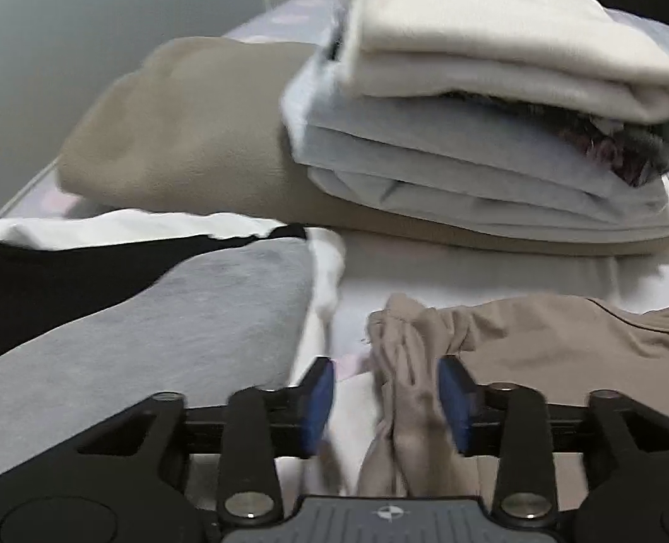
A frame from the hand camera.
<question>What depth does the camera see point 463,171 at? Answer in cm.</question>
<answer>27.4 cm from the camera.</answer>
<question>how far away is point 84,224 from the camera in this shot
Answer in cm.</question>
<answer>Point 84,224 sits about 26.4 cm away.</answer>
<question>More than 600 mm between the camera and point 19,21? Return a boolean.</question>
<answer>True</answer>
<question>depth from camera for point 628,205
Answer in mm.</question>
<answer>Estimated at 265 mm.</answer>
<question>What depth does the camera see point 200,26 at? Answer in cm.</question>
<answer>Somewhere near 176.9 cm.</answer>
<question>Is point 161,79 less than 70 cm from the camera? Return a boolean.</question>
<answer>True</answer>
